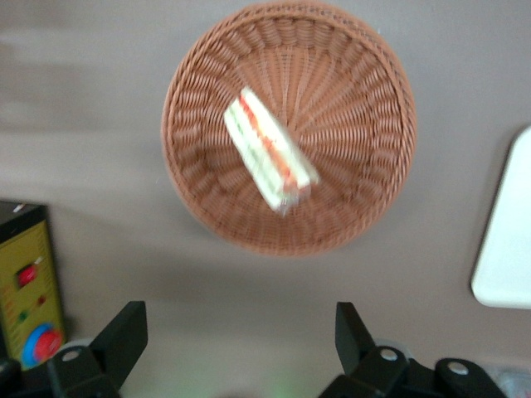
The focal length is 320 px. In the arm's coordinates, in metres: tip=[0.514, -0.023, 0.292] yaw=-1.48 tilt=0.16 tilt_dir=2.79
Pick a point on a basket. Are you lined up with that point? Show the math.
Basket: at (319, 68)
Where the gripper would land: (266, 203)
Gap right in the picture ≈ 0.059 m
Gap up in the picture ≈ 0.137 m
Picture right, in the arm's axes = (cos(yaw), sin(yaw)) = (cos(-1.48), sin(-1.48)) = (0.091, -0.996)
Picture up, in the arm's axes = (-sin(yaw), cos(yaw)) = (0.996, 0.091)
Move = gap right · picture right + gap up · picture up = 0.059 · (0.091, -0.996) + 0.137 · (0.996, 0.091) = (0.142, -0.046) m
Goal = tip + move = (0.514, -0.023) + (0.142, -0.046) = (0.656, -0.069) m
Distance to move = √(0.142² + (-0.046)²) = 0.149 m
Lined up (within 0.02 m)? 0.149 ≥ 0.02, so no
